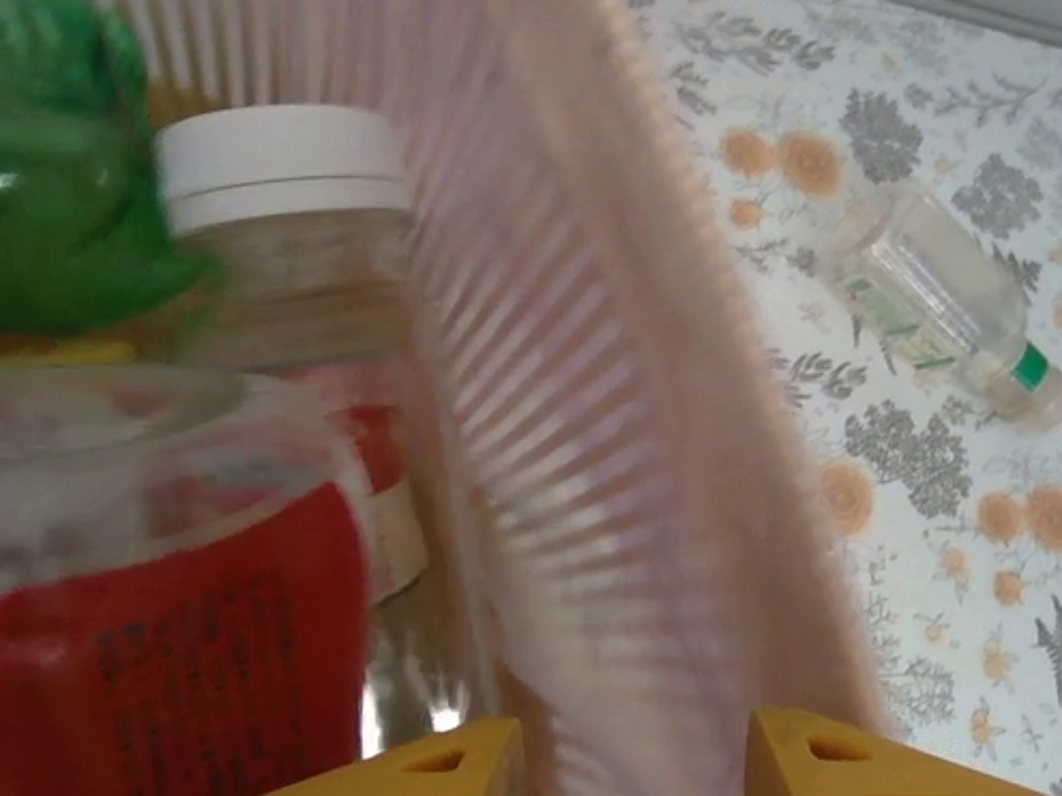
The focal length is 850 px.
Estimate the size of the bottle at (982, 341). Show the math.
Real size ≈ 16.2 cm
Endpoints: (849, 212), (1060, 417)
Size in pixels = √((1060 − 849)² + (417 − 212)²) = 294 px
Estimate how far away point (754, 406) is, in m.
0.099
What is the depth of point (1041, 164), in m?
0.551
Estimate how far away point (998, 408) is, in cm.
49.5
